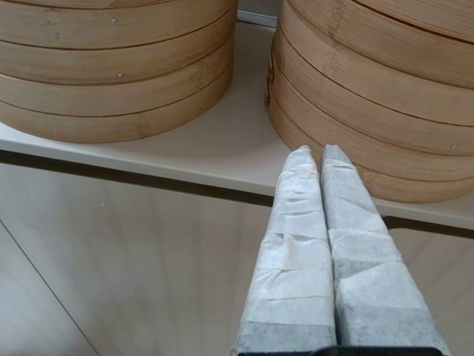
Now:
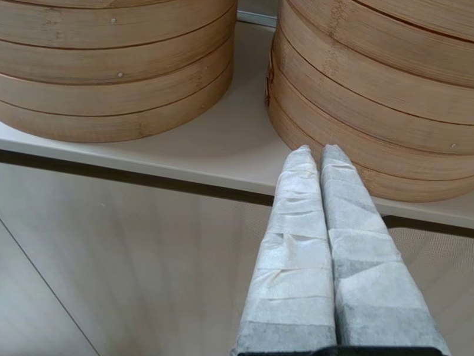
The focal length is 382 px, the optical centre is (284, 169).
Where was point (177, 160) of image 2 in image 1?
[176, 160]
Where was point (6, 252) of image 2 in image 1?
[5, 252]
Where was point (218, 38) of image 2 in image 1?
[219, 38]
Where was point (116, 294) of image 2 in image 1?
[115, 294]
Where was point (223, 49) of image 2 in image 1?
[223, 50]
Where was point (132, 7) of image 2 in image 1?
[132, 8]
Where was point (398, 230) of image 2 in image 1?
[398, 231]
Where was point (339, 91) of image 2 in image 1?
[339, 92]
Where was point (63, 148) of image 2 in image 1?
[63, 148]
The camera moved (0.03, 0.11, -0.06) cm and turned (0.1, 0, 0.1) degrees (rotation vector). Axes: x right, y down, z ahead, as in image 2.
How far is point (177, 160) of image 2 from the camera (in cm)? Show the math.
Same point in image 1: (176, 160)
Lens distortion: small
Without the rotation = (176, 160) rotated by (-0.1, 0, -0.1) degrees = (176, 161)
Parallax in x = 176 - 177 = -1 px, too small to triangulate
Depth by eye ~ 37.8 cm
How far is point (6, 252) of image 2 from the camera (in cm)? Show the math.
Same point in image 1: (5, 252)
Lens distortion: small
Without the rotation = (5, 252) rotated by (-0.1, 0, -0.1) degrees = (5, 253)
Parallax in x = 5 - 6 = -1 px, too small to triangulate
Depth by eye ~ 52.0 cm
